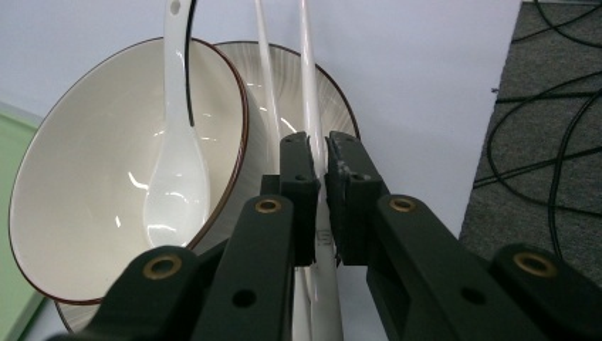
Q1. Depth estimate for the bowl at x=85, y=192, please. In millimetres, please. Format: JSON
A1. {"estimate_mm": 154}

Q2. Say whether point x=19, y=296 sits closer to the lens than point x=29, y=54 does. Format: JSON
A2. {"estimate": true}

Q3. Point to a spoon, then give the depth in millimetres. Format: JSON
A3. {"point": [173, 171], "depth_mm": 154}

